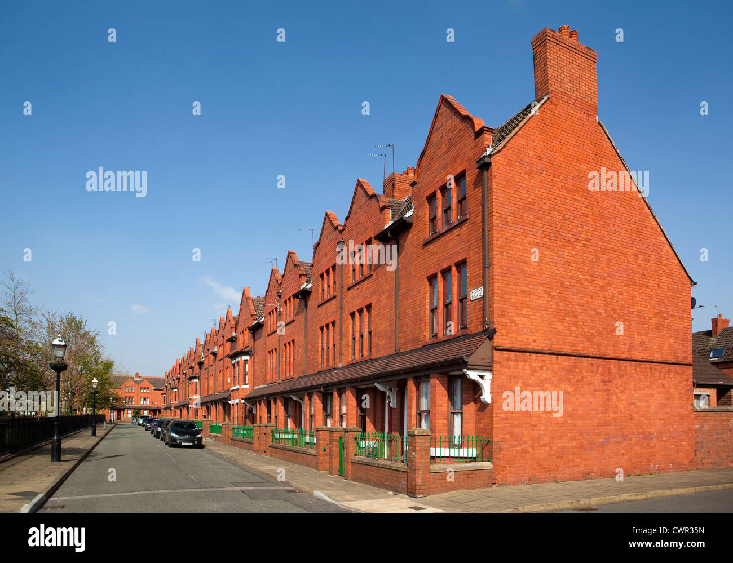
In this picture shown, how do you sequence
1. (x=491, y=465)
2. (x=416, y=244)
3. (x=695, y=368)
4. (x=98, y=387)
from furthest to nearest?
(x=98, y=387), (x=695, y=368), (x=416, y=244), (x=491, y=465)

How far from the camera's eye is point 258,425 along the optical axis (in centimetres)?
3191

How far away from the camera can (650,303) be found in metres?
19.5

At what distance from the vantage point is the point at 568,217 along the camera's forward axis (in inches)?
703

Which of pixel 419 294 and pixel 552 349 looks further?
pixel 419 294

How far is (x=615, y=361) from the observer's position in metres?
18.0

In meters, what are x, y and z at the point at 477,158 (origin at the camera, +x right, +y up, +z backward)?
(3.15, 3.47, -17.08)

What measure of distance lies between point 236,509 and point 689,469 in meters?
14.7

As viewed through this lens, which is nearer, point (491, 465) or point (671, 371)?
point (491, 465)

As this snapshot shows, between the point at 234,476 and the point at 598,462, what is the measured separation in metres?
11.5

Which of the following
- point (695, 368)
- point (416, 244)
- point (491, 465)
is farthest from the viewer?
point (695, 368)

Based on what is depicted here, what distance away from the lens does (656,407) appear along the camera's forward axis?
1884 centimetres

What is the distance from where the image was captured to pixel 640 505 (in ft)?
42.0

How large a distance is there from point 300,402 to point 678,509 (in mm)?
24116

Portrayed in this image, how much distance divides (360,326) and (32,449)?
18.0 m

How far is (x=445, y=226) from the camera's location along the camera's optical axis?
62.7 ft

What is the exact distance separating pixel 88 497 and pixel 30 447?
18490 millimetres

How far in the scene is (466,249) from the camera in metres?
17.4

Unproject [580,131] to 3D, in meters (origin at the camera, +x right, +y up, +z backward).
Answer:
(6.62, 4.66, -18.70)

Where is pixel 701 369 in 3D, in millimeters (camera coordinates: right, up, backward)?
(15792, -4151, -28531)

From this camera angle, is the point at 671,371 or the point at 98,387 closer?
the point at 671,371

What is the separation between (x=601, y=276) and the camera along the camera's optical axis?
1825 centimetres

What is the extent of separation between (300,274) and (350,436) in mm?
17249
